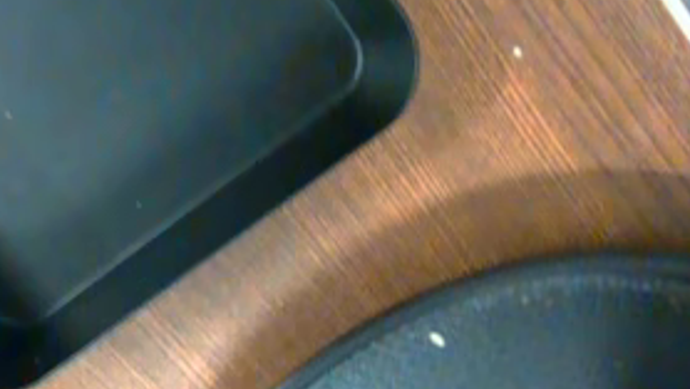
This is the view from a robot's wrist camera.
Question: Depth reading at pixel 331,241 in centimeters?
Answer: 30.8

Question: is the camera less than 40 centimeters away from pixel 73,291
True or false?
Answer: True.

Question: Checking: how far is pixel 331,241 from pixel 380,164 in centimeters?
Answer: 3.5

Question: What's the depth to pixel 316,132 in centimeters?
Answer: 29.4

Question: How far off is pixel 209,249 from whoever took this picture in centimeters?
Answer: 28.1

